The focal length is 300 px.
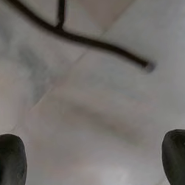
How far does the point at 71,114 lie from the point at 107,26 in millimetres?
247

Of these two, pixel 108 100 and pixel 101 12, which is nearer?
pixel 108 100

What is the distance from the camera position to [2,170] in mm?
67

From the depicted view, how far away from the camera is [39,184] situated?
2.057 feet

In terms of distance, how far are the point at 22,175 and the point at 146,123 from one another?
1.947 ft

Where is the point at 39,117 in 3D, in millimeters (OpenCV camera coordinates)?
(-121, 58, 669)

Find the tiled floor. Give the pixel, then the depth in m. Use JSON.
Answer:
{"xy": [71, 72], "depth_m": 0.702}

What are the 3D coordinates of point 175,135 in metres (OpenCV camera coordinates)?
(0.027, 0.014, 0.098)

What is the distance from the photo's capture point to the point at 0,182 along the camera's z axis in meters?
0.064

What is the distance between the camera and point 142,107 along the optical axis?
2.228 feet

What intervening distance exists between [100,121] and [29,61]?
0.223 m

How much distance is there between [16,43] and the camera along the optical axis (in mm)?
732

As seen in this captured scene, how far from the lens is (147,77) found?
706mm

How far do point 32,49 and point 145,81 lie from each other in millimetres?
278

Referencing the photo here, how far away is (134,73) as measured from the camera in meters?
0.708

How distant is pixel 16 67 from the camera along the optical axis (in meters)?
0.708
